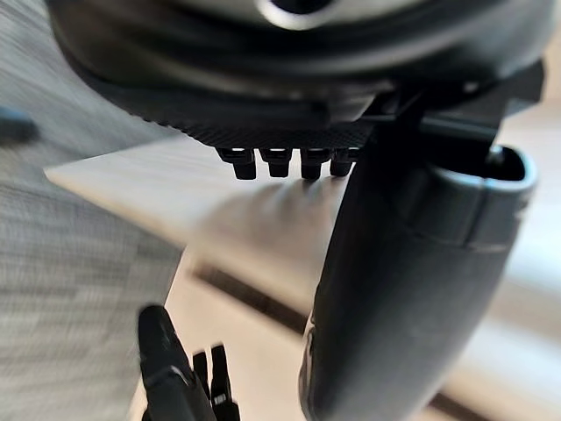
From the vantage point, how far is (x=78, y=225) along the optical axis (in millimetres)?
569

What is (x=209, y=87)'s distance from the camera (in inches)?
1.80

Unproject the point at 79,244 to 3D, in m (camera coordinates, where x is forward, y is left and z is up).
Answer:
(0.579, 0.472, -0.047)

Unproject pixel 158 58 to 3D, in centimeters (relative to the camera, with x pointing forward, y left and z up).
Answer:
(4.2, 2.1, 2.6)

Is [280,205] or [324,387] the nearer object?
[324,387]

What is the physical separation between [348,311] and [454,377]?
7.2 centimetres

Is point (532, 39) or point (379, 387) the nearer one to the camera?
point (532, 39)

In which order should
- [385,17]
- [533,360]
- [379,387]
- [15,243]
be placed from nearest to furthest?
[385,17], [379,387], [533,360], [15,243]

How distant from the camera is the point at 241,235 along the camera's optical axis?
123mm

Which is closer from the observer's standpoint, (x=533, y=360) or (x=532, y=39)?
(x=532, y=39)

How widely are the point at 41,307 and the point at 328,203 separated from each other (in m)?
0.721

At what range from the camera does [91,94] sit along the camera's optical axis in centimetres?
53.2

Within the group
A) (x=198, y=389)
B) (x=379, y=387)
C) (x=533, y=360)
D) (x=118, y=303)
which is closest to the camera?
(x=379, y=387)

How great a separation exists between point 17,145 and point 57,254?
226 mm

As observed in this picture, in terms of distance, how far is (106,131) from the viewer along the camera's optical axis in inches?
22.31

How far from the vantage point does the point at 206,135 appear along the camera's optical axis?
7.8cm

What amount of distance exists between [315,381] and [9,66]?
2.256ft

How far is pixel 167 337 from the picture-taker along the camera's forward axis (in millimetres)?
175

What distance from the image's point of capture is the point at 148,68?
4.3 cm

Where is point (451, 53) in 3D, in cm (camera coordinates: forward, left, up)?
(3.9, -2.4, 2.5)

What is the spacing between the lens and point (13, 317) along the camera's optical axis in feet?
1.694

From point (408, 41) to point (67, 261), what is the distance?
74.3 cm
